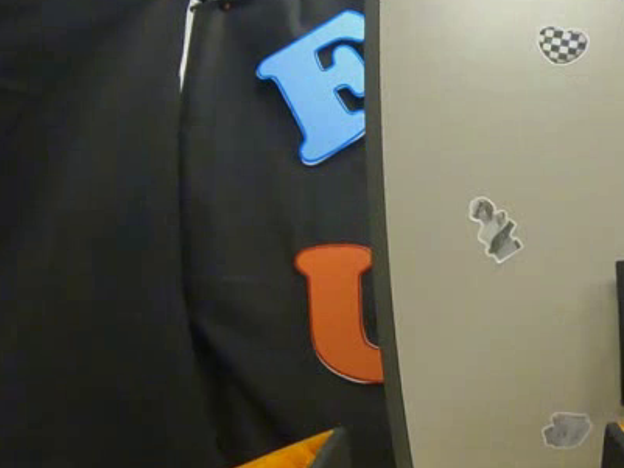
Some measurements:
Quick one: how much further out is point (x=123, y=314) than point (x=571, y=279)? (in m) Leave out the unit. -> 0.491
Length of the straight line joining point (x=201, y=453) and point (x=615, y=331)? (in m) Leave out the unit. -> 0.901
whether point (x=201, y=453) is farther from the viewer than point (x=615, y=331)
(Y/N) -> Y.
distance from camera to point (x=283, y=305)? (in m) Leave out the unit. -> 0.994
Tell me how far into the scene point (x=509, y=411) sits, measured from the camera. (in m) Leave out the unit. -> 0.413
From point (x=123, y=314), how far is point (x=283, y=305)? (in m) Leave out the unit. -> 0.322
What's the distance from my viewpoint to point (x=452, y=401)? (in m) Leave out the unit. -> 0.434
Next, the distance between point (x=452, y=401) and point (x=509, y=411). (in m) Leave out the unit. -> 0.056
